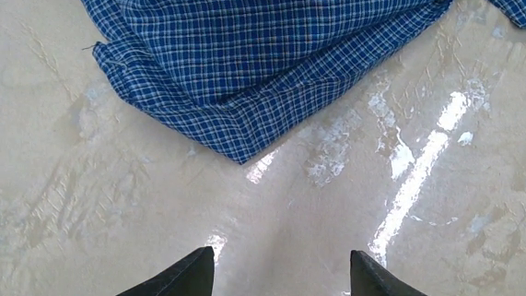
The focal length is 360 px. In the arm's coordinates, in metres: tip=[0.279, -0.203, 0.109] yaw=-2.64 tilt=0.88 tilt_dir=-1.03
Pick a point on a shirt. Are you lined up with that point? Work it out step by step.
Shirt: pixel (267, 56)
Spot straight below the gripper: (292, 238)
Gap right in the picture ≈ -0.015 m
Gap up in the picture ≈ 0.112 m
Picture right, in the arm's axes = (cos(yaw), sin(yaw)) = (cos(-2.64), sin(-2.64)) = (-0.877, -0.481)
Picture up, in the arm's axes = (-sin(yaw), cos(yaw)) = (0.481, -0.877)
Move = gap right * picture right + gap up * picture up = -0.015 * (-0.877, -0.481) + 0.112 * (0.481, -0.877) = (0.067, -0.091) m
Target = tip + move = (0.279, -0.203) + (0.067, -0.091) = (0.346, -0.294) m
Distance to move = sqrt(0.067^2 + (-0.091)^2) = 0.113 m
Lined up (within 0.02 m)? 0.113 >= 0.02, so no
